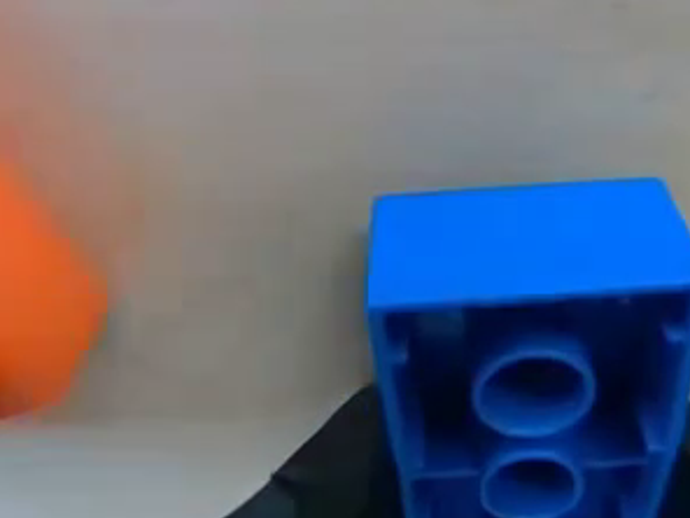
So how far away from us is the small blue studded plastic brick at (534, 402) in this picture? Roughly is fine. Reply in plain English.
3 inches.
Camera-to-surface at (642, 5) range? Roughly is fine. Reply in plain English.
The depth is 3 inches.
What is the distance between the camera and the surface at (406, 267)? Roughly is fine. Reply in plain English.
Looks like 3 inches.
The surface at (24, 449) and the surface at (500, 428): which of them is farther from the lens? Reply in plain English.
Probably the surface at (24, 449).
The surface at (644, 285) is how far from the camera? Roughly is fine. Reply in plain English.
Depth: 3 inches.
Judge whether the surface at (616, 239) lies more than 7 inches away from the camera. True or false?
false
How far back from the lens is the surface at (404, 66)? Roughly is fine. Reply in plain English.
Looks like 3 inches.
